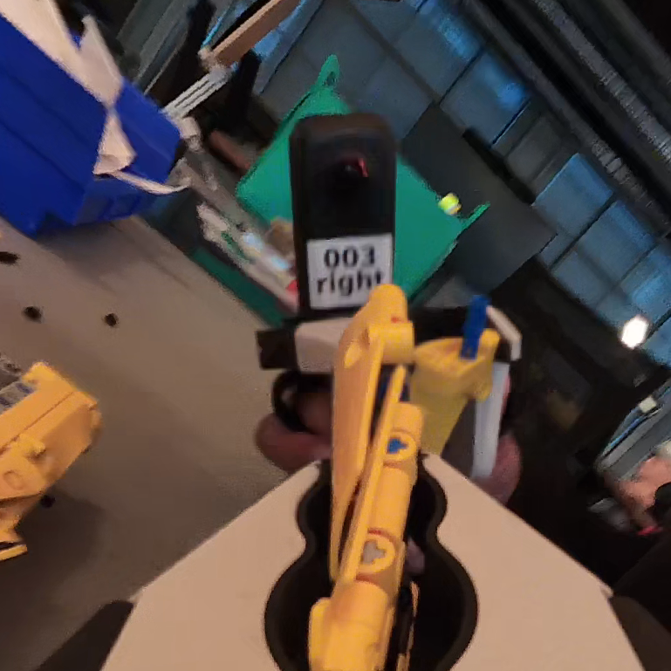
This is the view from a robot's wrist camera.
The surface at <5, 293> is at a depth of 0.423 m.
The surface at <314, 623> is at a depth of 0.087 m.
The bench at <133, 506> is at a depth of 0.321 m.
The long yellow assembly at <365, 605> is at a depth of 0.089 m.
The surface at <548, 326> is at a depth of 1.452 m.
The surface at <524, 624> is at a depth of 0.083 m.
